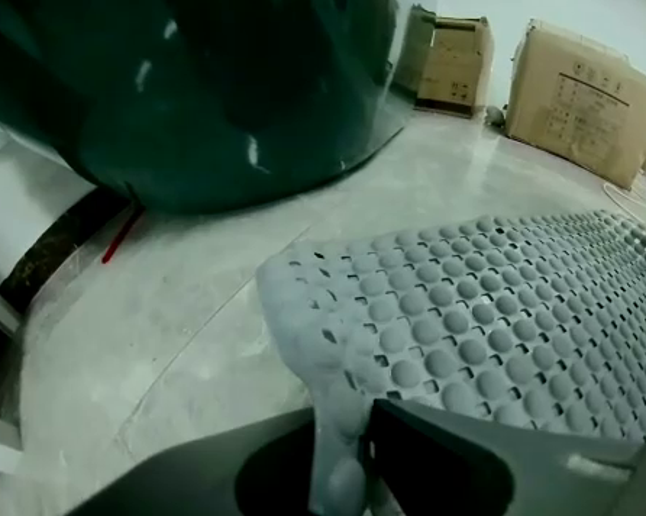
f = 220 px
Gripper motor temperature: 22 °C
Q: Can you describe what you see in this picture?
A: A gripper is holding the edge of a grey, bumpy mat with holes in it above a pale, shiny floor, with a large, glossy dark green object and some brown boxes behind it.
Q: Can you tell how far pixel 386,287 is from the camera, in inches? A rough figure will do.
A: It's roughly 7 in from the lens.
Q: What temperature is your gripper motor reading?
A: My gripper motor is reading 22 °C.
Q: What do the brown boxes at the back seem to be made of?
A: They seem to be made of cardboard.
